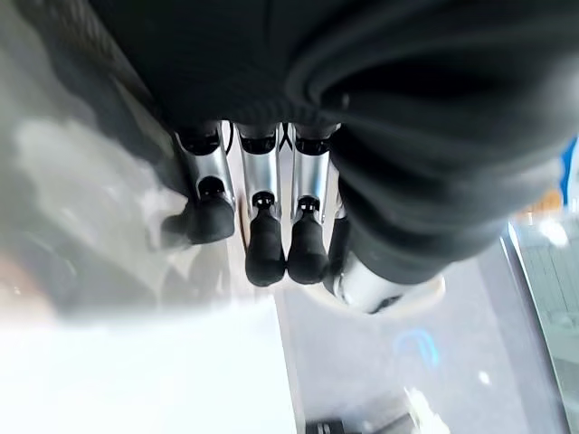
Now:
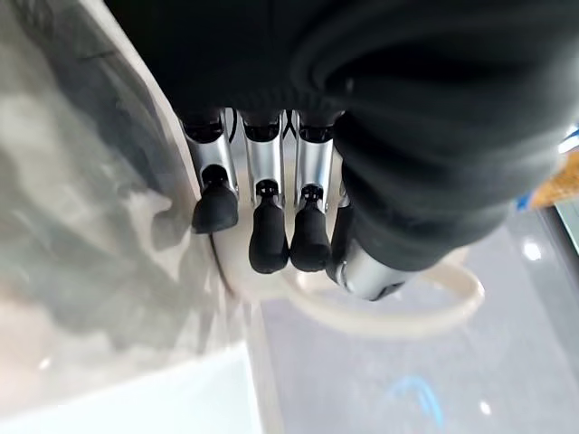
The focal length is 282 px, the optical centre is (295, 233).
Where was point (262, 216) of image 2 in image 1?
moved
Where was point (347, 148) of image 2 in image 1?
on the gripper
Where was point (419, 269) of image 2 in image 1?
on the gripper
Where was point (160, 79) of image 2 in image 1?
on the gripper
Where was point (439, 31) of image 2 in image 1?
on the gripper
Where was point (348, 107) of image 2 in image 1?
on the gripper
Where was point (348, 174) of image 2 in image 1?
on the gripper
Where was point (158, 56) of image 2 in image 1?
on the gripper
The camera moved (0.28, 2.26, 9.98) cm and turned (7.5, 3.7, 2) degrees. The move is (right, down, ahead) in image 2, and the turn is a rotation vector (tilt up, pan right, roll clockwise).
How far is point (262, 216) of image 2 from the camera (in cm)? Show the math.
In image 1: it moved, so can't triangulate
Depth by eye ~ 14.3 cm
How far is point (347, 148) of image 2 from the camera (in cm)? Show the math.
In image 1: it moves with the camera, so can't triangulate
Depth by eye ~ 7.0 cm
